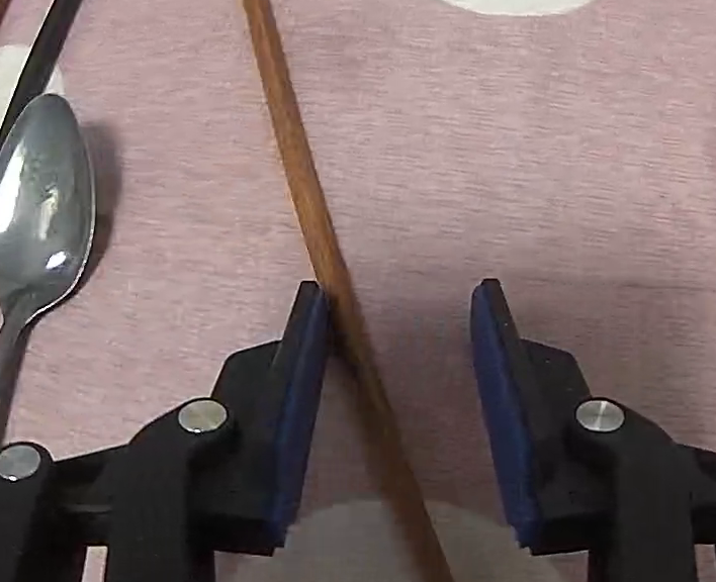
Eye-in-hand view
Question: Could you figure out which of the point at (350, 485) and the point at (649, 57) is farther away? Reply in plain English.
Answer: The point at (649, 57) lies farther out.

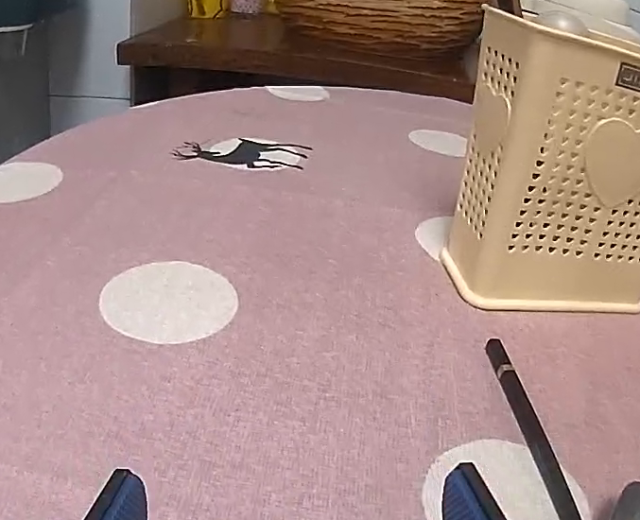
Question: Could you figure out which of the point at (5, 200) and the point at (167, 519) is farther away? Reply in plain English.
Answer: The point at (5, 200) lies farther out.

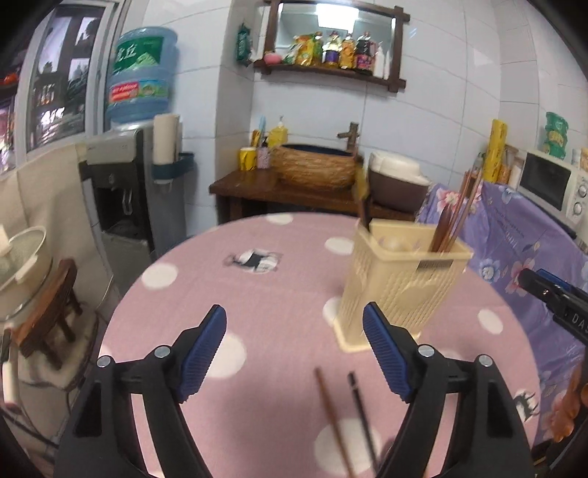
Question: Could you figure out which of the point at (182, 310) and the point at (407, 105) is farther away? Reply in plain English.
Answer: The point at (407, 105) lies farther out.

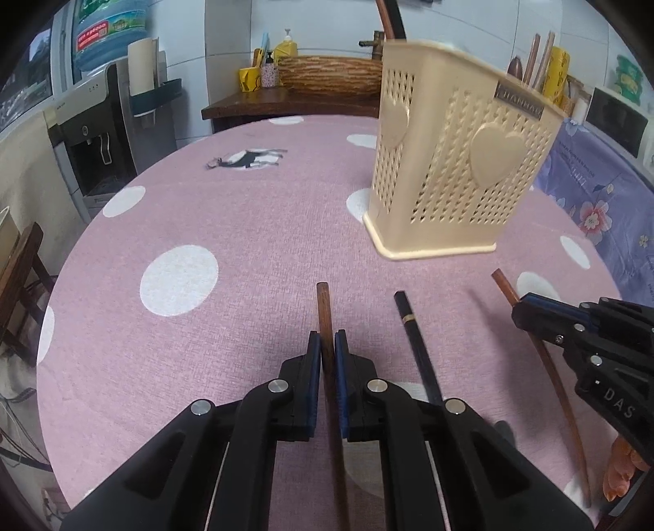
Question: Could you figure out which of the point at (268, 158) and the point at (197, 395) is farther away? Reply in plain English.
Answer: The point at (268, 158) lies farther out.

